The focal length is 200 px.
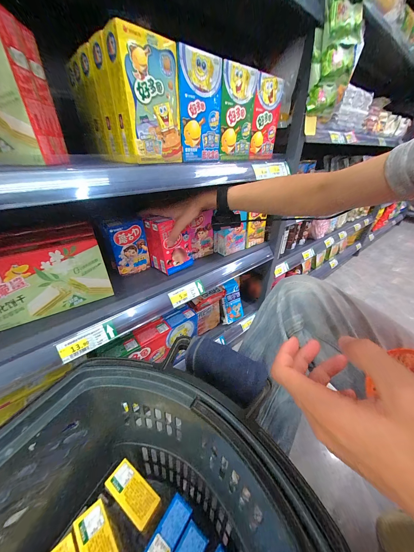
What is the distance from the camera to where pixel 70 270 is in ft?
1.280

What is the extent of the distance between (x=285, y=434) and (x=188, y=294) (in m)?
0.358

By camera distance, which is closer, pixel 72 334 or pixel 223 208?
pixel 72 334

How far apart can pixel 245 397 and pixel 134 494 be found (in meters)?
0.255

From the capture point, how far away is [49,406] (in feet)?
0.915

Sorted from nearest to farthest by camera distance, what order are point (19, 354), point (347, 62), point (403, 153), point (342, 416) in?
point (342, 416)
point (403, 153)
point (19, 354)
point (347, 62)

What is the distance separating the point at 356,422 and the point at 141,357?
472 millimetres

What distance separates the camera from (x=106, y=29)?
256 millimetres

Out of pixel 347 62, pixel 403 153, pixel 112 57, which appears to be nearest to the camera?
pixel 403 153

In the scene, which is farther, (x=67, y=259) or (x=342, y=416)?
(x=67, y=259)

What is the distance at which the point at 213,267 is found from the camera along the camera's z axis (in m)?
0.569

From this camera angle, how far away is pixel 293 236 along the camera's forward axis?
2.854ft

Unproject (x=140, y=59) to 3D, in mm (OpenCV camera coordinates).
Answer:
(-88, -288, 269)

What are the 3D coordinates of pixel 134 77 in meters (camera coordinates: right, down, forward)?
(-0.098, -0.266, 0.271)

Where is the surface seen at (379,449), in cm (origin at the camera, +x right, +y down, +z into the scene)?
(10.6, 10.7, 12.5)

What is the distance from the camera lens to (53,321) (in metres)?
0.396

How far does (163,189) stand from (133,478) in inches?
19.42

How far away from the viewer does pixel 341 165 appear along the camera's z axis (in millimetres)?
1339

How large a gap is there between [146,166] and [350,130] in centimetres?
79.3

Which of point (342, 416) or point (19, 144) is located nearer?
point (342, 416)

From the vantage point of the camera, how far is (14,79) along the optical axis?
0.747 ft

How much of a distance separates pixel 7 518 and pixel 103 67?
0.608 metres

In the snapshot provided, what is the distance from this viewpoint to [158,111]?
12.19 inches
